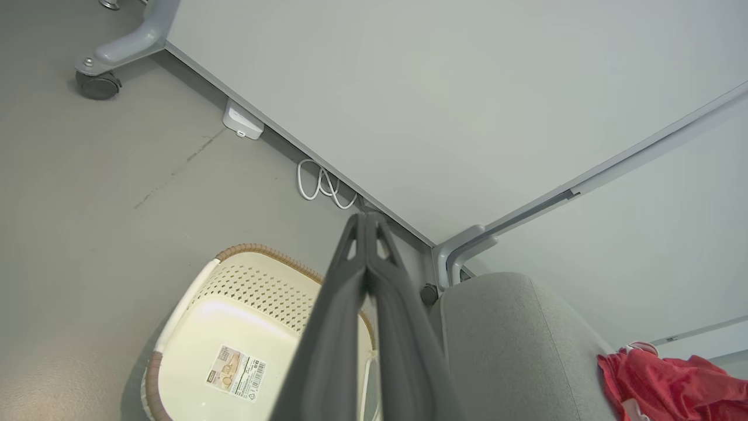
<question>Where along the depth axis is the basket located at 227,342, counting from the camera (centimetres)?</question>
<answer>44.5 cm.</answer>
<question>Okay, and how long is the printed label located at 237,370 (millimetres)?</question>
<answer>81 mm.</answer>
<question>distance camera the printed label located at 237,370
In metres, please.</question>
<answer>0.433 m.</answer>
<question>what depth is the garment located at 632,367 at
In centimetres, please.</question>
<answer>47.9 cm.</answer>
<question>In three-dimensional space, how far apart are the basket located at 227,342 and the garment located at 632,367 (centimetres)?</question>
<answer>69.9 cm.</answer>
